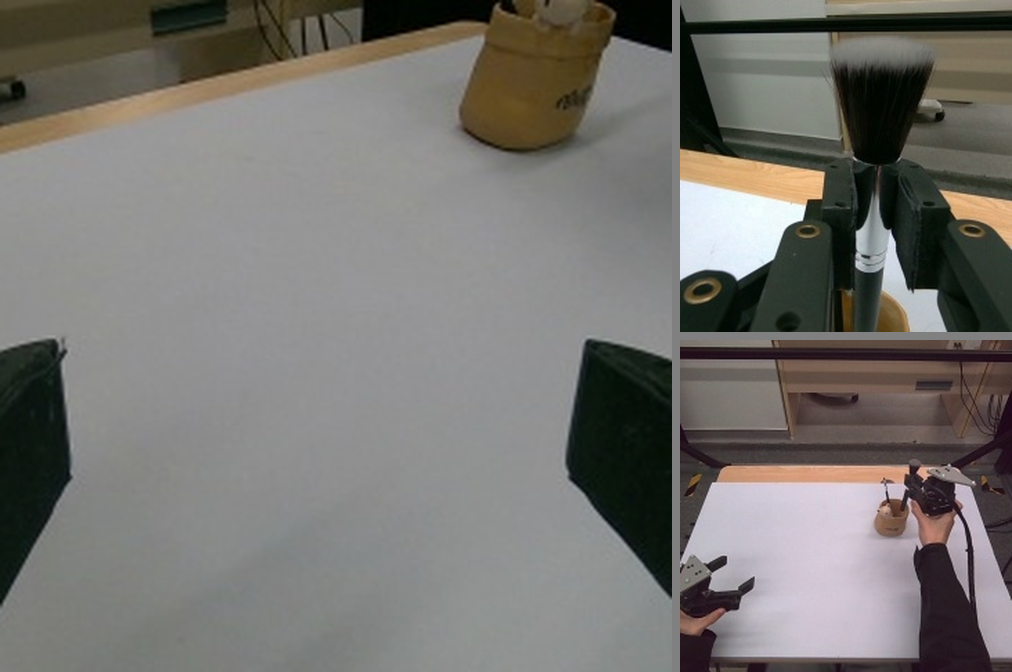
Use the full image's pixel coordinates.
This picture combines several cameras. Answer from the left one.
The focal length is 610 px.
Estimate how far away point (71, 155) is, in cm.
39.6
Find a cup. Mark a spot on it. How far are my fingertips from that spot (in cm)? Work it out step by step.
Where the fingertips would meet: pixel (306, 375), depth ≈ 11.4 cm
Cup: pixel (533, 85), depth ≈ 37.3 cm
Ahead = object depth - fingertip depth = 37.3 - 11.4 = 25.9 cm
Right of the fingertips ≈ 16.2 cm
Down from the fingertips ≈ -16.2 cm
Straight-line distance = sqrt(ahead^2 + right^2 + down^2) = sqrt(25.9^2 + 16.2^2 + (-16.2)^2) = 34.6 cm
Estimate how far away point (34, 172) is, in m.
0.378
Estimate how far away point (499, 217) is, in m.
0.339
